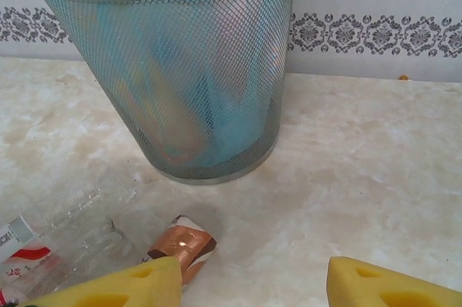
Where's the bin near (x=171, y=74) relative to you, gripper frame, all three ways?
A: right: 72 mm / up: 10 mm / forward: 216 mm
B: left: 72 mm / up: 10 mm / forward: 216 mm

B

